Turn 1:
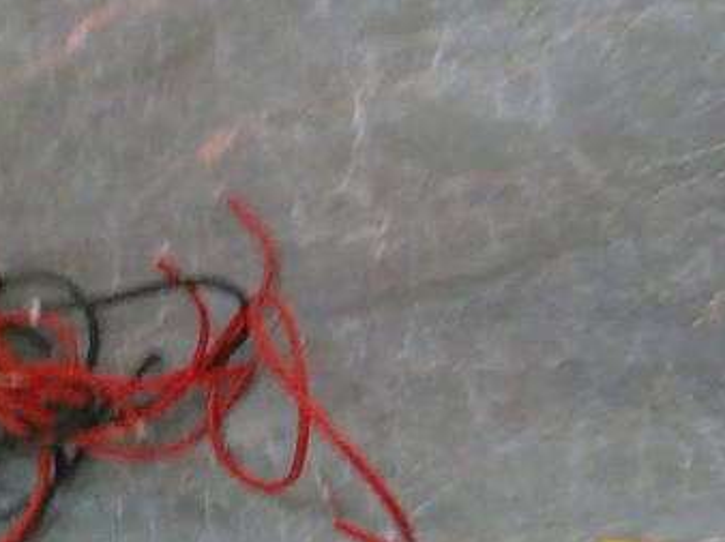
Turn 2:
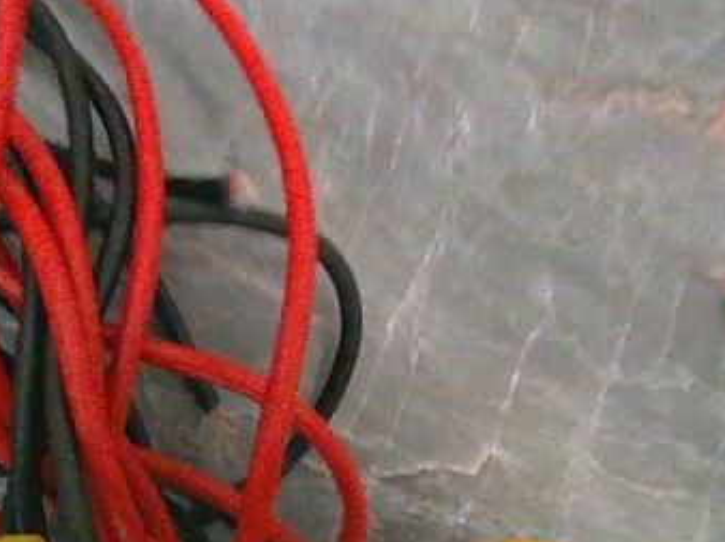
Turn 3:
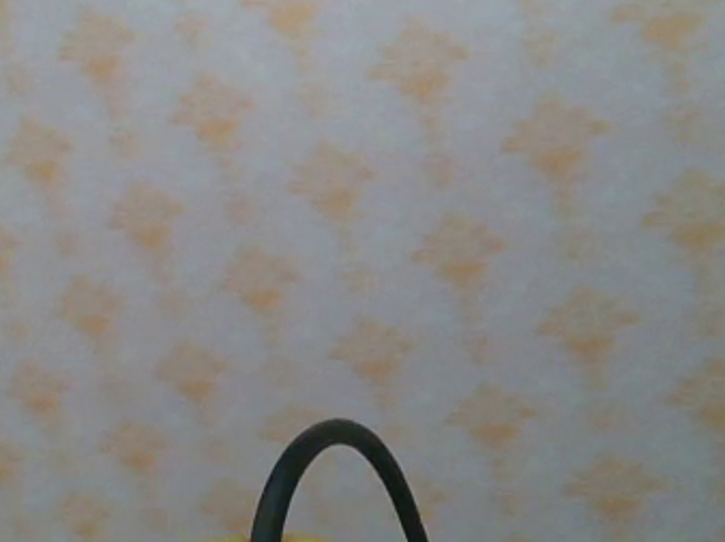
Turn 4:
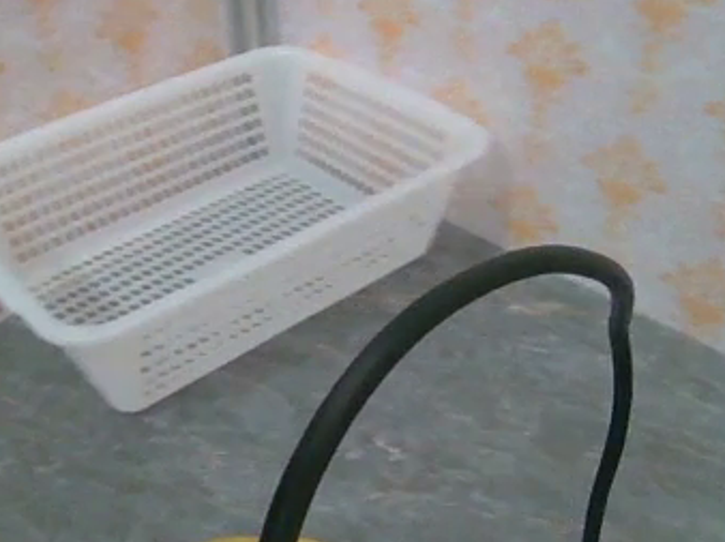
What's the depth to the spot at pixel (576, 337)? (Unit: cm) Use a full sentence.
From where the picture was taken, the spot at pixel (576, 337) is about 59.4 cm away.
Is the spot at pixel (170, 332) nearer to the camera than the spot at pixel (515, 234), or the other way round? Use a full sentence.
In this photo, of the spot at pixel (515, 234) and the spot at pixel (170, 332), the one closer to the camera is the spot at pixel (170, 332).
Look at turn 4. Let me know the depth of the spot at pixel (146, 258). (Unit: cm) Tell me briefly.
The depth of the spot at pixel (146, 258) is 66.1 cm.
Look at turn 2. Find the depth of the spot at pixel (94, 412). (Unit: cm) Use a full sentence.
Seen from the camera, the spot at pixel (94, 412) lies at a depth of 8.9 cm.
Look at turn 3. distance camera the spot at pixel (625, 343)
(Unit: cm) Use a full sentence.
Looking through the camera, the spot at pixel (625, 343) is about 55.6 cm away.
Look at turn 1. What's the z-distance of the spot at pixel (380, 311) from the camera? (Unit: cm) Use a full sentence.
The camera depth at the spot at pixel (380, 311) is 28.8 cm.
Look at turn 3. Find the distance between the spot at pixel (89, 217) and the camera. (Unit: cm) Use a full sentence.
The camera sees the spot at pixel (89, 217) at a depth of 60.5 cm.
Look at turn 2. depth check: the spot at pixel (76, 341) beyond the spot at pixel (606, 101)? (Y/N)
N
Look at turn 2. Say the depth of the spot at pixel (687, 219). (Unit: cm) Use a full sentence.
The camera is separated from the spot at pixel (687, 219) by 14.5 cm.
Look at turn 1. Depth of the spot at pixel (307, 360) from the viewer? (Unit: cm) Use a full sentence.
Measured from the camera, the spot at pixel (307, 360) is 28.7 cm away.
